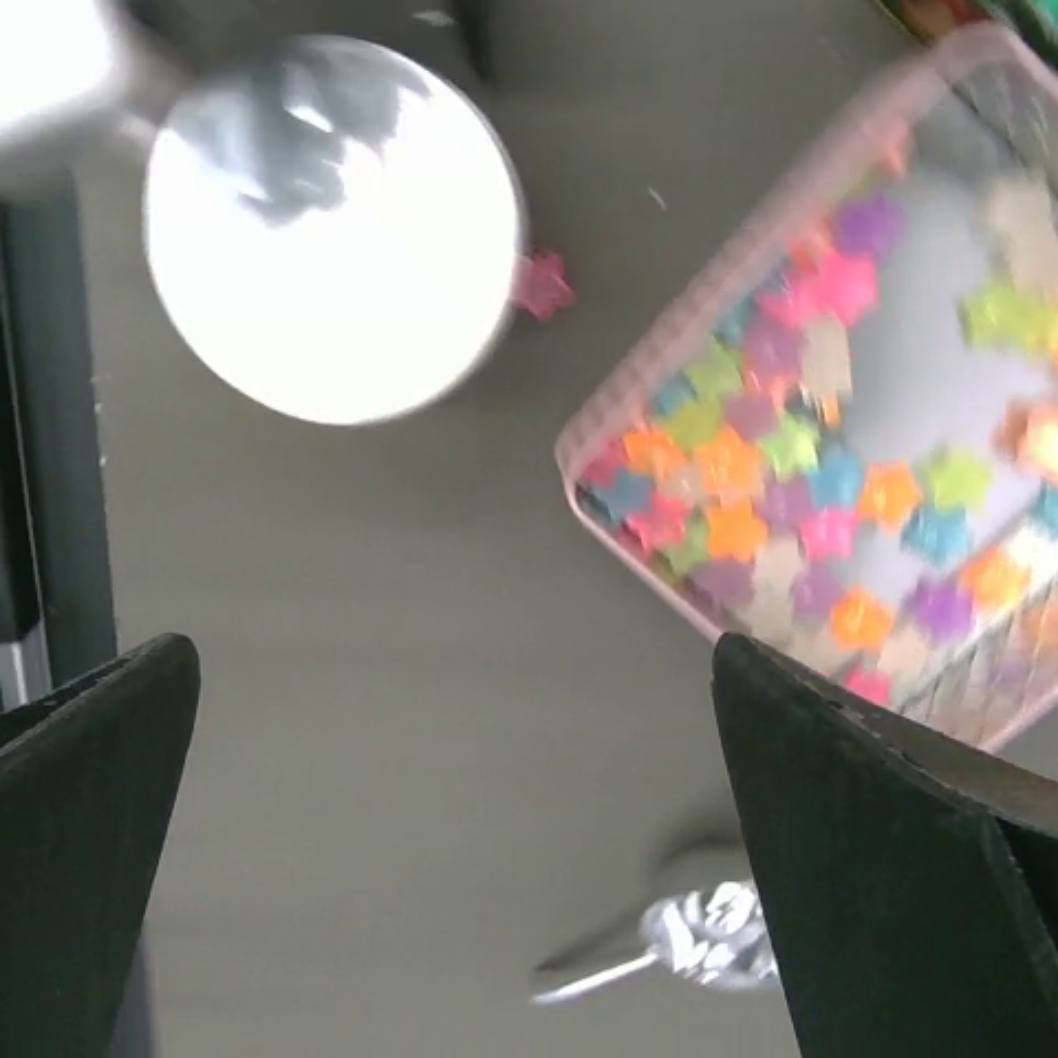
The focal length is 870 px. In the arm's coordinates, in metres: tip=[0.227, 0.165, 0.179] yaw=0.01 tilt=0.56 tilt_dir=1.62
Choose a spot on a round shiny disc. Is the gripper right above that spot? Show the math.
Round shiny disc: at (336, 219)
Going straight down, the gripper lands at: (472, 445)
Gap right in the picture ≈ -0.029 m
Gap up in the picture ≈ 0.072 m
Picture right, in the arm's axes = (cos(yaw), sin(yaw)) = (cos(0.01), sin(0.01)) = (1.000, 0.010)
Picture up, in the arm's axes = (-sin(yaw), cos(yaw)) = (-0.010, 1.000)
Move = gap right × picture right + gap up × picture up = -0.029 × (1.000, 0.010) + 0.072 × (-0.010, 1.000) = (-0.030, 0.072) m
New position = tip + move = (0.227, 0.165) + (-0.030, 0.072) = (0.197, 0.237) m
Length of the move = √((-0.030)² + 0.072²) = 0.078 m
Lined up (within 0.02 m)? 0.078 ≥ 0.02, so no
